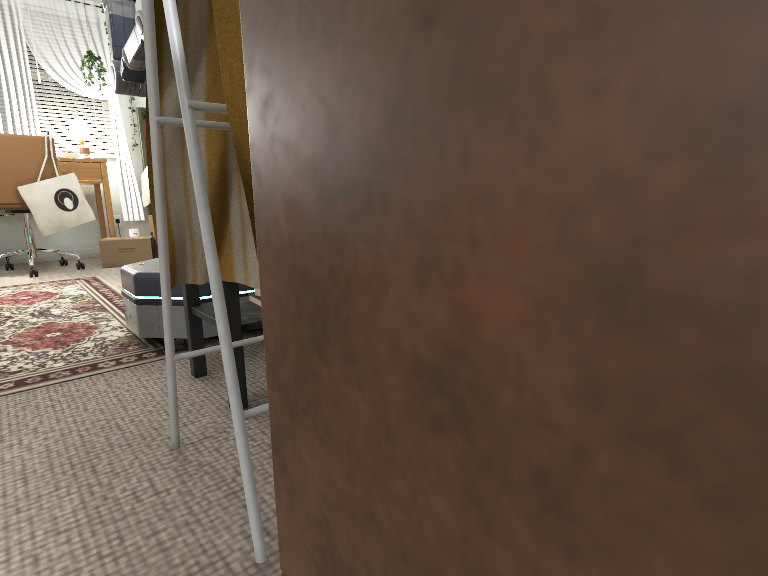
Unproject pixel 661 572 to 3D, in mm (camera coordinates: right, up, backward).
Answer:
(96, -99, -156)

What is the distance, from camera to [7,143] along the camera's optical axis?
2.761 metres

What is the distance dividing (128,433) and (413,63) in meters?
1.012

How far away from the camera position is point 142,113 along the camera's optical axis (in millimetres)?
3887

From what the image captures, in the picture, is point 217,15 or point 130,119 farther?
point 130,119

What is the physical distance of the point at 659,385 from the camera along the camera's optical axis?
148 millimetres

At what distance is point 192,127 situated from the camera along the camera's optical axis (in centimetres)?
57.3

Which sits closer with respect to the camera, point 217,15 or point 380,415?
point 380,415

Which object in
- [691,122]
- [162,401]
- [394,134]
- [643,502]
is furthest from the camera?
[162,401]

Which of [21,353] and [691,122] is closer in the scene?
[691,122]

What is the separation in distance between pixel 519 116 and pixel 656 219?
6.3 centimetres

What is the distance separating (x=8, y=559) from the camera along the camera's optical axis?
622mm

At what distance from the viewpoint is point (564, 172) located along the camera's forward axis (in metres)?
0.162

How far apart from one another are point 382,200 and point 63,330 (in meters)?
1.896

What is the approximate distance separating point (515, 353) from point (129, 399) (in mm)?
1175

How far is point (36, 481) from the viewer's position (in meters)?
0.794

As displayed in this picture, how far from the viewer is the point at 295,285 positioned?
0.324 meters

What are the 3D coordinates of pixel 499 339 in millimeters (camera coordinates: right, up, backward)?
(50, -22, -195)

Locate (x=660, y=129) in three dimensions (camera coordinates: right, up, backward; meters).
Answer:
(0.084, 0.048, -0.138)

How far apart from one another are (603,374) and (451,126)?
11.9cm

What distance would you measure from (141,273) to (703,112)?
5.137 feet

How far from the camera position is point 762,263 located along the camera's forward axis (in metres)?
0.124

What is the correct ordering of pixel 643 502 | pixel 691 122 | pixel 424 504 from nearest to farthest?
pixel 691 122
pixel 643 502
pixel 424 504
